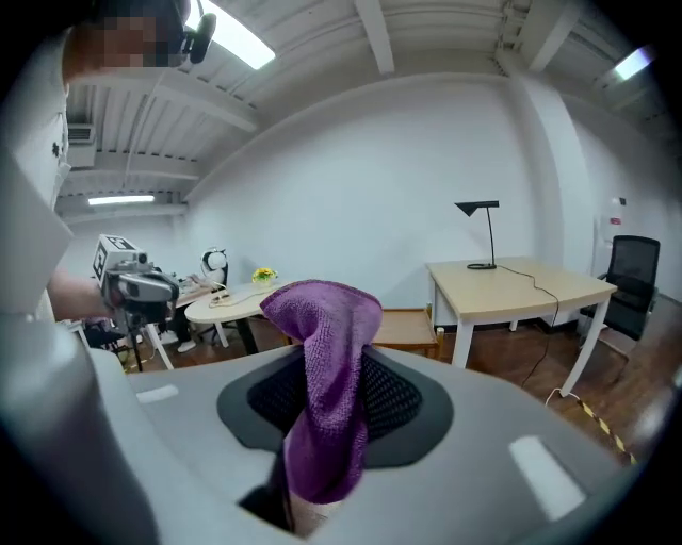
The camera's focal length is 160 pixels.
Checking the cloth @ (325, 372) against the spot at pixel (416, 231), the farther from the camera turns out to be the spot at pixel (416, 231).
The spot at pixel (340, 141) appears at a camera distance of 1.27 metres.
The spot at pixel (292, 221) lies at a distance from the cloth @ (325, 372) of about 1.76 metres.
